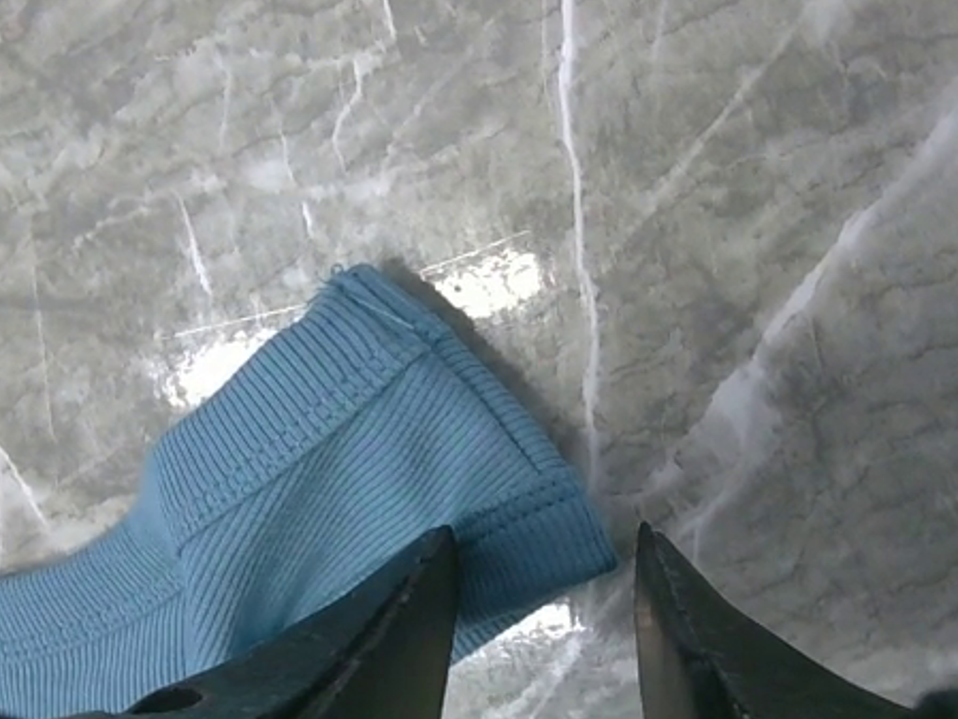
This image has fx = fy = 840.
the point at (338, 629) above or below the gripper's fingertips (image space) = Below.
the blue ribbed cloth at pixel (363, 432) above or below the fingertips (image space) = Above.
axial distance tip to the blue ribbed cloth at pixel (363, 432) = 2.0 centimetres.
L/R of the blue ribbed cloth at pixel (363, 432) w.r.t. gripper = Left.
